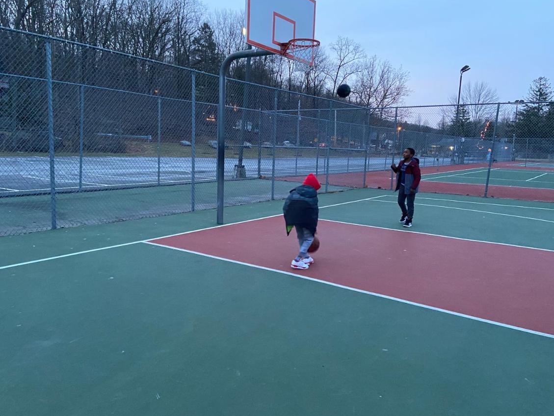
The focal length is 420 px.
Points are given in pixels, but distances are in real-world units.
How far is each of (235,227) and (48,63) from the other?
4.34 metres

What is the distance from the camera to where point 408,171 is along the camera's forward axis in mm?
8809

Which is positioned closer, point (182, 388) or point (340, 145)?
point (182, 388)

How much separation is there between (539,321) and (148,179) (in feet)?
47.3

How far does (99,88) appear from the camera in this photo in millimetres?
11721

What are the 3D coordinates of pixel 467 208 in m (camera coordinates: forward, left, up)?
(11.99, -5.50, 0.00)

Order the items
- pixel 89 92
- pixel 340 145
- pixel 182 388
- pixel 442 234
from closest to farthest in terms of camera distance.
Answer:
pixel 182 388
pixel 442 234
pixel 89 92
pixel 340 145

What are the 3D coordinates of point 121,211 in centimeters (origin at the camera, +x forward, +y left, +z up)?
(963, 357, -8)

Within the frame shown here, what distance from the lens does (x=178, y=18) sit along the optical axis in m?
45.9

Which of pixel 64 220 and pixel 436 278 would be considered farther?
pixel 64 220

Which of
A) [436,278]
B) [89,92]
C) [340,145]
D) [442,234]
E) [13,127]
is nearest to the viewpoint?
[436,278]

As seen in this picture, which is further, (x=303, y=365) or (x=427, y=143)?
(x=427, y=143)

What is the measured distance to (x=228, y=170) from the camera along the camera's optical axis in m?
20.3

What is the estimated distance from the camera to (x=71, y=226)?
784cm

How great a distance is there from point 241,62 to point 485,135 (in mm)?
23749

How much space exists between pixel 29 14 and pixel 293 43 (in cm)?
2934

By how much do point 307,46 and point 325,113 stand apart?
46.5 feet

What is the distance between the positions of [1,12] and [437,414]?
35.4 meters

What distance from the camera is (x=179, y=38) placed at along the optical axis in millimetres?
46166

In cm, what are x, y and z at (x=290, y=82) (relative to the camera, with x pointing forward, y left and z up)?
(5380, -178, 1628)

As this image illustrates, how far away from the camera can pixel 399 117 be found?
19746 mm

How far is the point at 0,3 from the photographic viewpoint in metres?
27.8

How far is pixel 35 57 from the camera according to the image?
17883 millimetres
